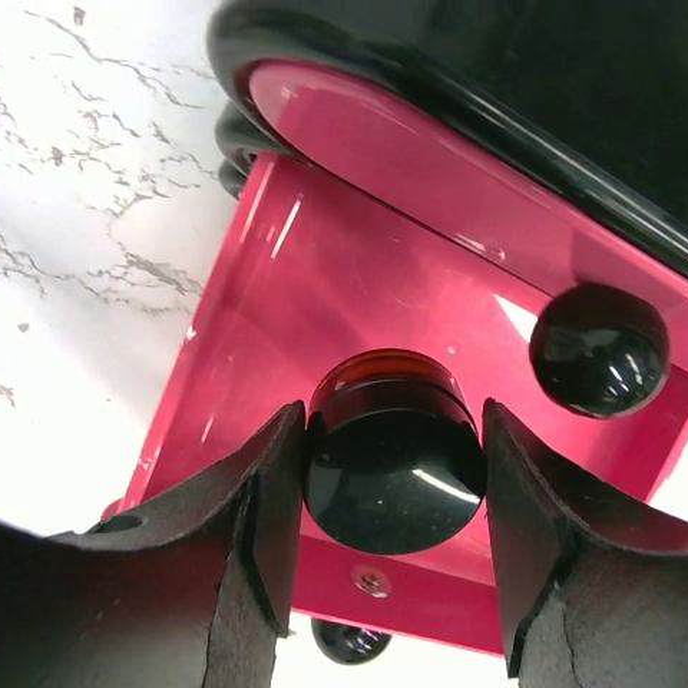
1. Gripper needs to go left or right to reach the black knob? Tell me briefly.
With the gripper as reference, the black knob sits to the right.
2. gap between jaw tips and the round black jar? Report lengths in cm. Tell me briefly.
The round black jar is located 2.6cm from the end effector's fingertips.
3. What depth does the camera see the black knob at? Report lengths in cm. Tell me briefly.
From the lens, the black knob is about 11.8cm away.
